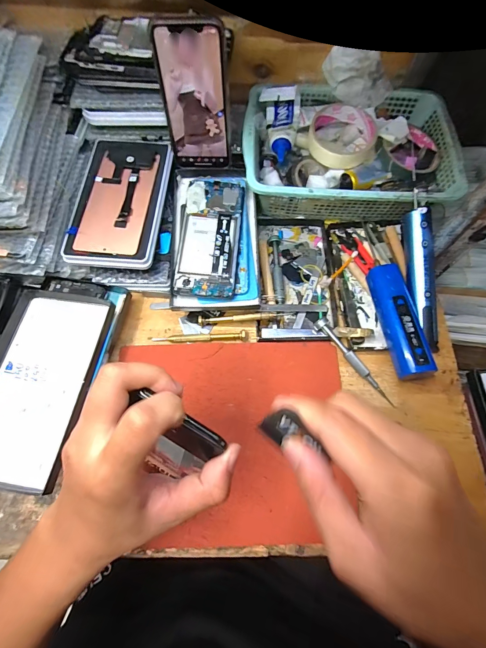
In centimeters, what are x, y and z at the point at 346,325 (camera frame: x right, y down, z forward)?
(12.5, 0.2, 38.6)

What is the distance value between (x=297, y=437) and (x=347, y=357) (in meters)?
0.20

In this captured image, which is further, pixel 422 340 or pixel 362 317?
pixel 362 317

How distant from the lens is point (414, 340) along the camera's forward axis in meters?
0.34

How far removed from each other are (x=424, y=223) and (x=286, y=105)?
244 mm

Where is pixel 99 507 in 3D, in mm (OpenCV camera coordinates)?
(-80, 102, 178)

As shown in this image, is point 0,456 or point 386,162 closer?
point 0,456

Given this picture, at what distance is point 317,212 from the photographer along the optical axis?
1.401ft

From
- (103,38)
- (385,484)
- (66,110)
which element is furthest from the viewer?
(66,110)

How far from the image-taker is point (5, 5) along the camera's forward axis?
1.185 ft

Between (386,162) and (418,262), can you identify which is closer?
(418,262)

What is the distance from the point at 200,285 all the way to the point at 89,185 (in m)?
0.19

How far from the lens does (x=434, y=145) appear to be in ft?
1.41

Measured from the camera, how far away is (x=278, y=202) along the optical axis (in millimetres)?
418

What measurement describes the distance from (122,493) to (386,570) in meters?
0.14

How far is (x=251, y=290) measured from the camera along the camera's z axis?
14.80 inches

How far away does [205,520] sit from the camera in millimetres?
311

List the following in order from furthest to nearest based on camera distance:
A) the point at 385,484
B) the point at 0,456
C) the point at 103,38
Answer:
the point at 103,38
the point at 0,456
the point at 385,484

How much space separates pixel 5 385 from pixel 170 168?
31.3 centimetres

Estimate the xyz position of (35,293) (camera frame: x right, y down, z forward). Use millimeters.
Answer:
(-234, -35, 362)

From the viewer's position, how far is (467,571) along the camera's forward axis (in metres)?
0.14

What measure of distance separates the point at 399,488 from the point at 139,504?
145mm

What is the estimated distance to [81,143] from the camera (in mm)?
412
